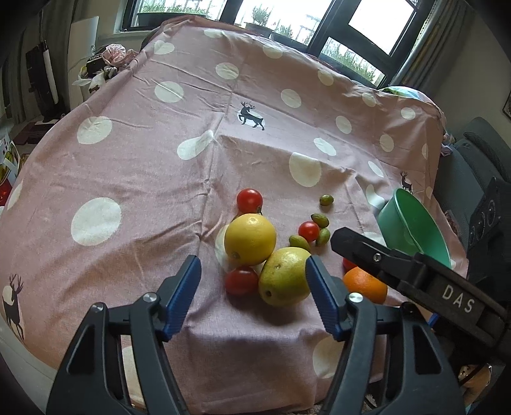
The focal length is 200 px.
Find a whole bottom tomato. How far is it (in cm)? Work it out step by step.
Position in the image: (241, 280)
Edges: (224, 285), (258, 277)
Size in pixels = √((258 - 224)² + (285 - 277)²) = 35 px
Actual size ≈ 3.2 cm
Depth = focal length × actual size / size in pixels = 200 × 3.2 / 35 = 18.3 cm
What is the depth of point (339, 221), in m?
0.298
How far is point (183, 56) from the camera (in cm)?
37.0
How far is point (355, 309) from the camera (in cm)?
6.6
